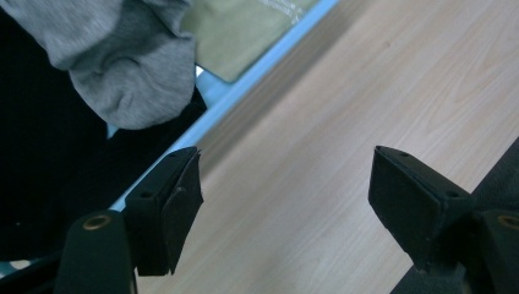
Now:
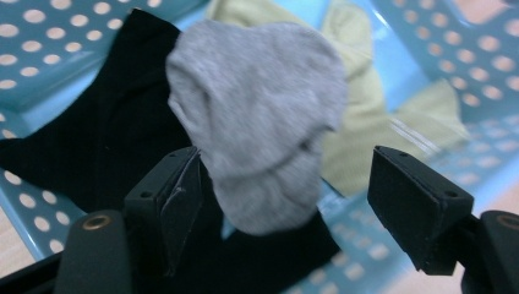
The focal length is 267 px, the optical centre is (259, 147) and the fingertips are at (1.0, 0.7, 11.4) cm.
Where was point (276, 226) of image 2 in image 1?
[153, 114]
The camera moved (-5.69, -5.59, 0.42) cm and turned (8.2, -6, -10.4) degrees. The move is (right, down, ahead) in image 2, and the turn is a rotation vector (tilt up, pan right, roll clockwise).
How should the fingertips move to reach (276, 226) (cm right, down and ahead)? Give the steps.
In image 1: (153, 114)
Lens distortion: small
Corrected for the turn = (153, 114) rotated by (-8.2, 6, 10.4) degrees = (189, 137)
Disparity in y = 137 - 226 = -89 px
Pixels from centre = 137 - 147 = -10 px
Depth = (focal length × move down - pixels from centre × move ahead) / disparity = (267 × (-5.59) - (-10) × 0.42) / (-89) = (-1492.53 - (-4.2)) / (-89) = -1488.33 / (-89) = 16.7 cm
Right of the camera = (x - centre x) × depth / focal length = (276 - 259) × 16.7 / 267 = 1.1 cm
Down from the camera = (y - centre y) × depth / focal length = (226 - 147) × 16.7 / 267 = 4.9 cm
From the fingertips = (right, down, depth) - fingertips = (1.1, 4.9, 16.7) - (1.0, 0.7, 11.4) = (0.1, 4.2, 5.3) cm
Between the fingers? no
